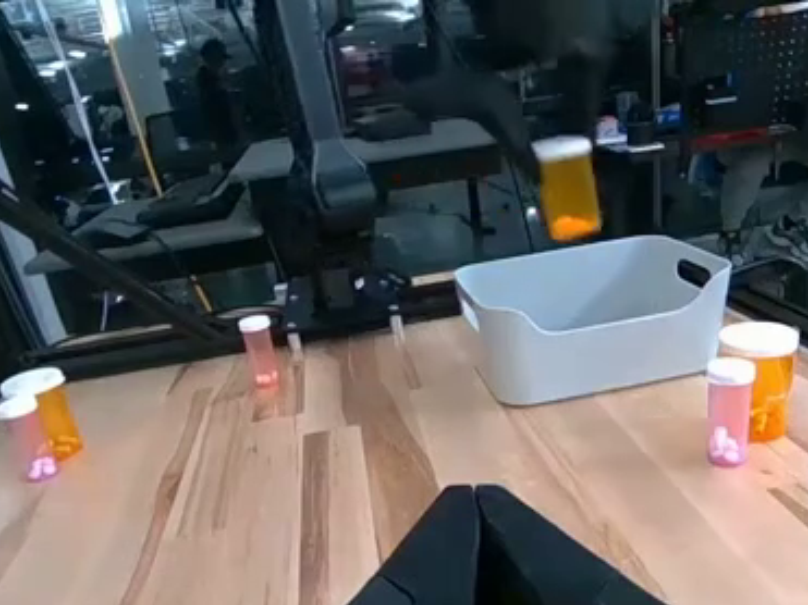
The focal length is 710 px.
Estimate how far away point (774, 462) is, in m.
0.423
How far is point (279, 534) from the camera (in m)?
0.422
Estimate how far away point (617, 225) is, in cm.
287.0
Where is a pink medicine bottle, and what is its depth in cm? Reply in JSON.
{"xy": [732, 371], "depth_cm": 40.8}
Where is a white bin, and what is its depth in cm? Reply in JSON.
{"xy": [582, 307], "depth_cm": 66.4}
